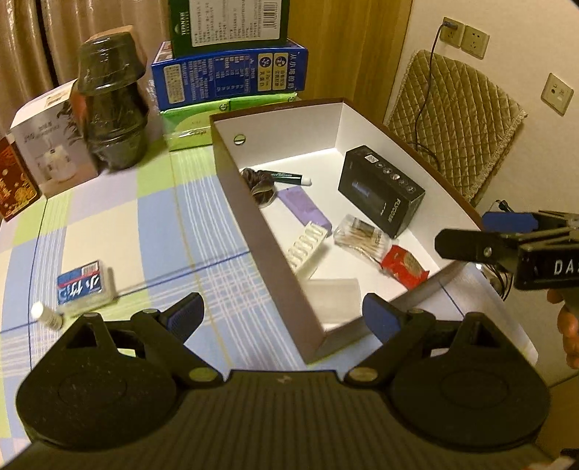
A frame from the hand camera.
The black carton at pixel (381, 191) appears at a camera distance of 37.1 centimeters.
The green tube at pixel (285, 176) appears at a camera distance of 45.0 centimeters.
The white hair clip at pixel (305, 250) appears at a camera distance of 32.0 centimeters.
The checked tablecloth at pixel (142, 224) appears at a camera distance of 38.1 centimeters.
